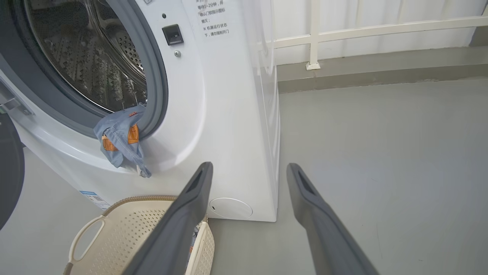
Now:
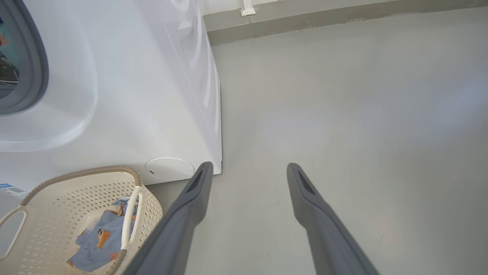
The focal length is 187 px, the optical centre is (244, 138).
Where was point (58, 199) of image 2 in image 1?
[130, 214]
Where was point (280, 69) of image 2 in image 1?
[342, 124]
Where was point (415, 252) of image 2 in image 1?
out of view
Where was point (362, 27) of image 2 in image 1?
[436, 89]
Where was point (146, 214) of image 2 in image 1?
[204, 249]
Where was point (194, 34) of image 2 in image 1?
[273, 93]
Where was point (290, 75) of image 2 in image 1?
[354, 131]
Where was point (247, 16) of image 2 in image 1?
[312, 71]
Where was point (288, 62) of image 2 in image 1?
[351, 117]
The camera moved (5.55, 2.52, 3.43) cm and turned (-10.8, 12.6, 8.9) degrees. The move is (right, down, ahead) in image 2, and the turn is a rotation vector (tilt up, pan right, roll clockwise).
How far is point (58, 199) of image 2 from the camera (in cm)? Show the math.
Same point in image 1: (130, 214)
Lens distortion: too large to triangulate
Estimated depth ≈ 41.3 cm
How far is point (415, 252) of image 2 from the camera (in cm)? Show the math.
Same point in image 1: out of view, so can't triangulate
Estimated depth ≈ 32.3 cm
